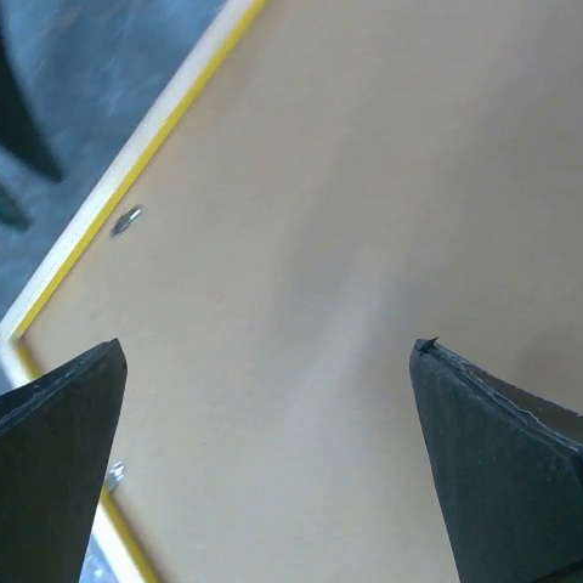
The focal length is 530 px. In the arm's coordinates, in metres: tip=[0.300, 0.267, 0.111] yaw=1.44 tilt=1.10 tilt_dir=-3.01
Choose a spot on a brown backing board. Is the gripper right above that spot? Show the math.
Brown backing board: pixel (480, 175)
Spot straight below the gripper: (366, 359)
Gap right in the picture ≈ 0.051 m
Gap up in the picture ≈ 0.076 m
Picture right, in the arm's axes = (cos(yaw), sin(yaw)) = (cos(1.44), sin(1.44)) = (0.130, 0.991)
Picture up, in the arm's axes = (-sin(yaw), cos(yaw)) = (-0.991, 0.130)
Move = gap right · picture right + gap up · picture up = 0.051 · (0.130, 0.991) + 0.076 · (-0.991, 0.130) = (-0.069, 0.060) m
New position = tip + move = (0.300, 0.267) + (-0.069, 0.060) = (0.231, 0.327) m
Length of the move = √((-0.069)² + 0.060²) = 0.091 m
Lined up (within 0.02 m)? 0.091 ≥ 0.02, so no
